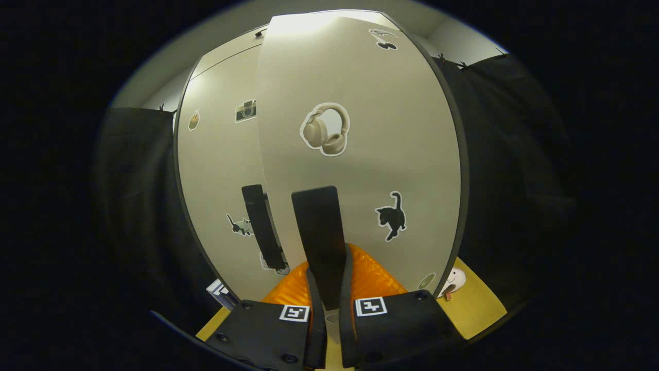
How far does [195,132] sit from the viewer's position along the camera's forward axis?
4.41 inches

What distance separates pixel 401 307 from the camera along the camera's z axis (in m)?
0.045
